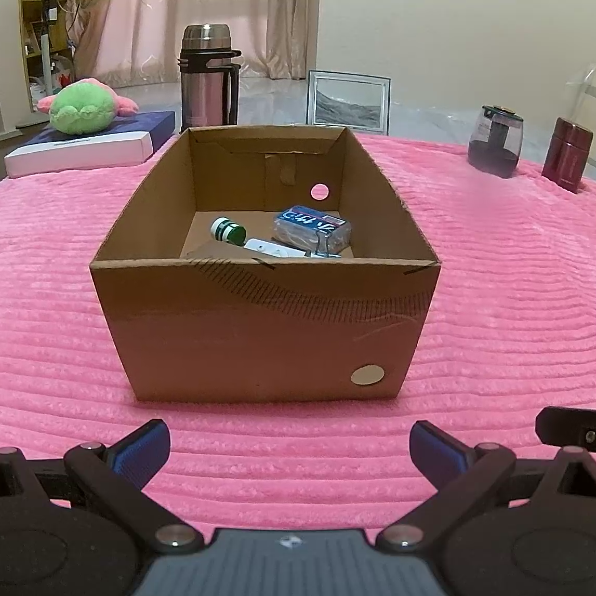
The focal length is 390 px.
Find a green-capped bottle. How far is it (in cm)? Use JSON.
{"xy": [227, 231], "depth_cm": 44.1}
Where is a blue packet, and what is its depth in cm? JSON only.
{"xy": [312, 228], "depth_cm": 43.4}
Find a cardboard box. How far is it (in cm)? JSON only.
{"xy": [266, 332], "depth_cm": 24.4}
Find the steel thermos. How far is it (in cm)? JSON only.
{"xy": [207, 78], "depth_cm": 67.9}
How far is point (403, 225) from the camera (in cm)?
28.1
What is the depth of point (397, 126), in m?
1.022
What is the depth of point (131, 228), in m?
0.276
